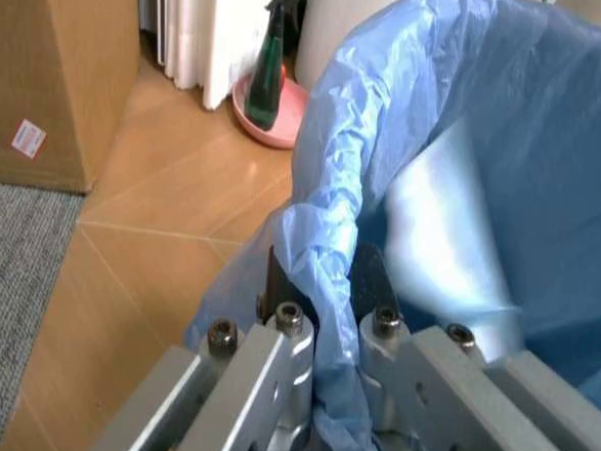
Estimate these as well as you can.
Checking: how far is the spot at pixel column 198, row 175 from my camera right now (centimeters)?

62.2 cm

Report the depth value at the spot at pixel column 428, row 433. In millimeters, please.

74 mm

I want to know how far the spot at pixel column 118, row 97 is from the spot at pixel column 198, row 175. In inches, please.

6.9 in

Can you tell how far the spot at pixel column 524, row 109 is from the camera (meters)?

0.171 m

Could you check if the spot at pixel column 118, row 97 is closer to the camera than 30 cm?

Nope

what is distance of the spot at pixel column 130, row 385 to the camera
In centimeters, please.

39.9 cm

